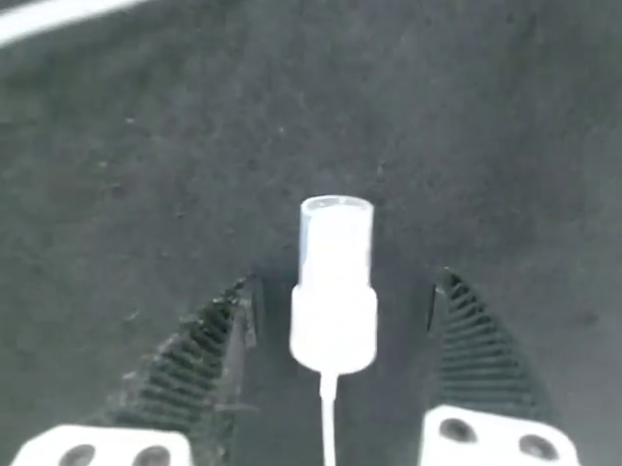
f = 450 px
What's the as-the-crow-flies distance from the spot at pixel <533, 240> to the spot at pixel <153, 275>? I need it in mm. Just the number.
115
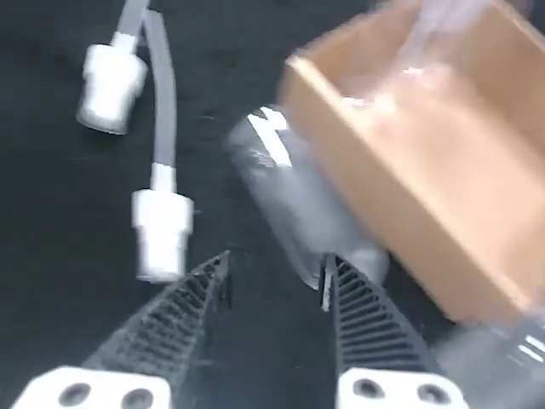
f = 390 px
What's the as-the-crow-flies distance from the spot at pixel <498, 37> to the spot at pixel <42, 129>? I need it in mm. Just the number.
277
